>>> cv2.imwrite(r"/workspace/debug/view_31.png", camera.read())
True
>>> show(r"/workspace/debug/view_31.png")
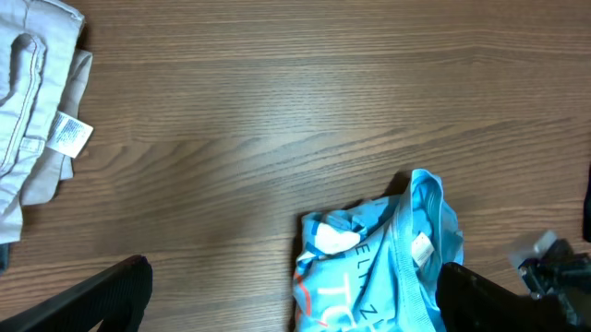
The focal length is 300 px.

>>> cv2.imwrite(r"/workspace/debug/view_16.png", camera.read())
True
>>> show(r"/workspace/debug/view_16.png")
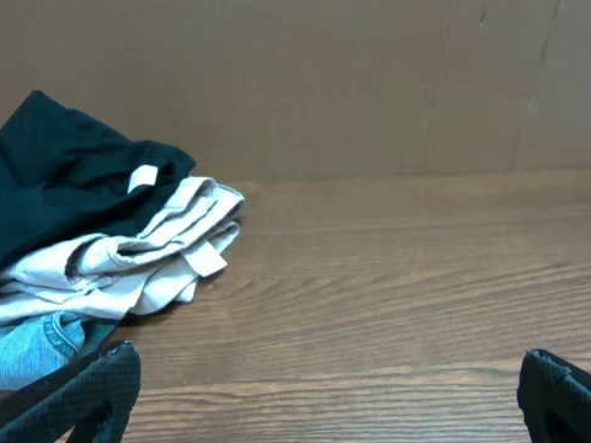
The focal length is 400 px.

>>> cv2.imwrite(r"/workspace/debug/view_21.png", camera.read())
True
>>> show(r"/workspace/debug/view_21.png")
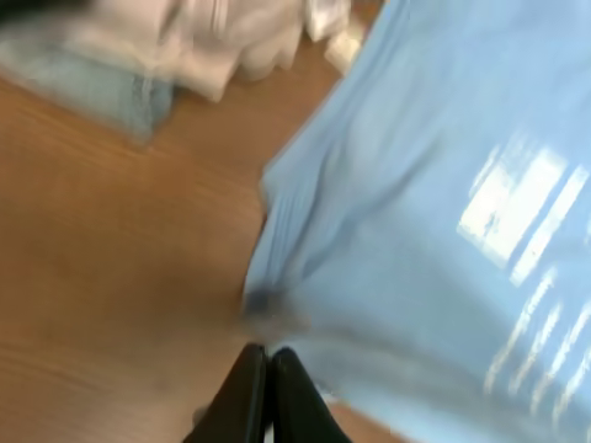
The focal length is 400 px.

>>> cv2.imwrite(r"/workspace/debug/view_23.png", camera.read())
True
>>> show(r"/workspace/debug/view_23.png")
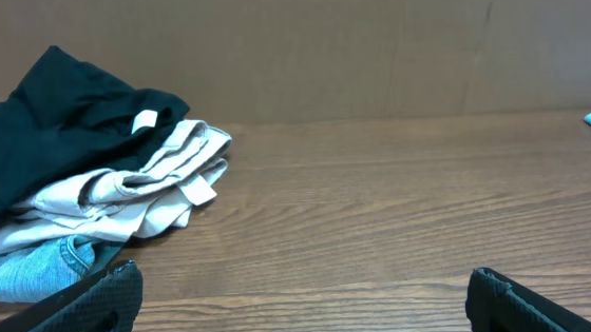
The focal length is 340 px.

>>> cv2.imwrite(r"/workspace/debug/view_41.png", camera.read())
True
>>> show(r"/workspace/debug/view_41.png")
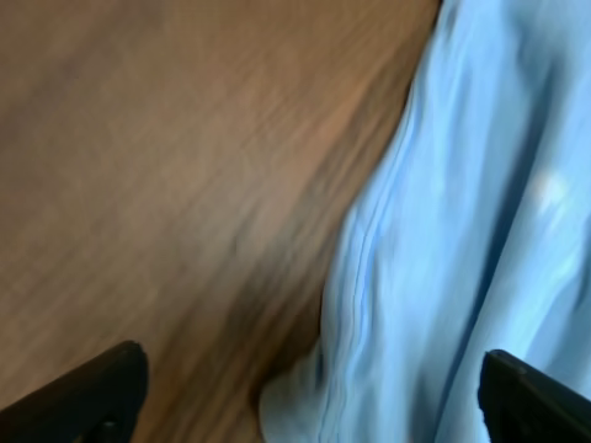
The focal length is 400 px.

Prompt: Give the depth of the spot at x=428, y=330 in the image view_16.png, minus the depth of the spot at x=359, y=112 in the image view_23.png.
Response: -28.7 centimetres

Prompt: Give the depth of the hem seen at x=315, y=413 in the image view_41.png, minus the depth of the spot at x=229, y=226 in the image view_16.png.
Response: -34.5 centimetres

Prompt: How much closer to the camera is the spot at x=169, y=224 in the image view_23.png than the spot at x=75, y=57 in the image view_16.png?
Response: 16.9 centimetres

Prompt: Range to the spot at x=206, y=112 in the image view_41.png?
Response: approx. 16.0 centimetres

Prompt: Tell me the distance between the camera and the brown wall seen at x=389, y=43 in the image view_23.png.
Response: approx. 55.3 centimetres

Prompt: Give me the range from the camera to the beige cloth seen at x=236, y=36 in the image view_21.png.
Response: approx. 22.7 centimetres

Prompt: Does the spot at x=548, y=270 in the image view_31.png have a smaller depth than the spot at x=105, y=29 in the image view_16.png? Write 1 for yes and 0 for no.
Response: 1

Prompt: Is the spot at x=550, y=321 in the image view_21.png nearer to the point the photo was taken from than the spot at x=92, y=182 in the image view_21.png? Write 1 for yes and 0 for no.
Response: 0

